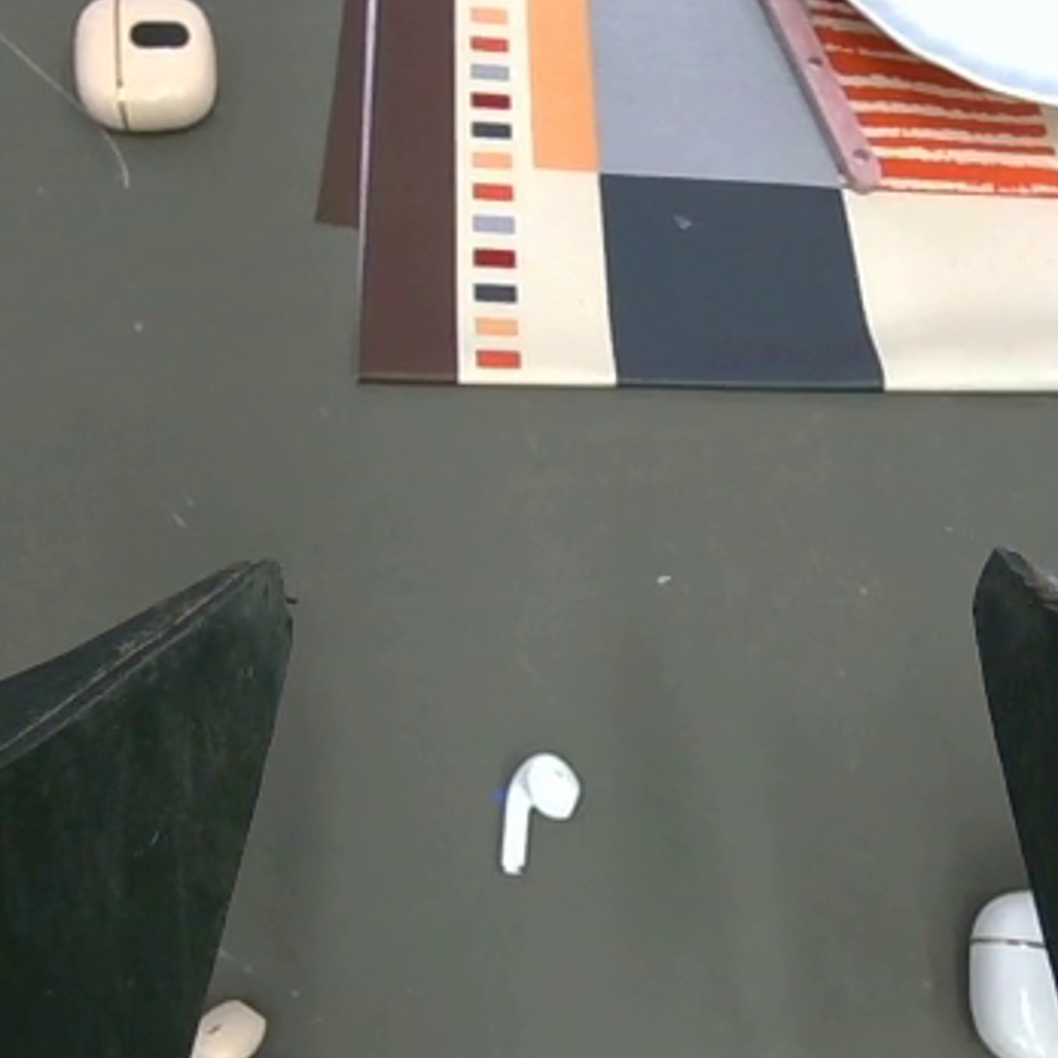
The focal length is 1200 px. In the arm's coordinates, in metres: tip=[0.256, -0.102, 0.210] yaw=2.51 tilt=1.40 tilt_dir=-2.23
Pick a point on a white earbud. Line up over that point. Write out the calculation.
White earbud: pixel (547, 785)
Where the gripper would land: (502, 867)
Error right in the picture ~ 0.011 m
Error up in the picture ~ 0.020 m
Picture right, in the arm's axes = (cos(yaw), sin(yaw)) = (cos(2.51), sin(2.51)) = (-0.807, 0.590)
Picture up, in the arm's axes = (-sin(yaw), cos(yaw)) = (-0.590, -0.807)
Move = error right * picture right + error up * picture up = 0.011 * (-0.807, 0.590) + 0.020 * (-0.590, -0.807) = (-0.021, -0.010) m
New position = tip + move = (0.256, -0.102) + (-0.021, -0.010) = (0.235, -0.112) m
Distance to move = sqrt((-0.021)**2 + (-0.010)**2) = 0.023 m
Lined up already (within 0.02 m)? 0.023 >= 0.02, so no
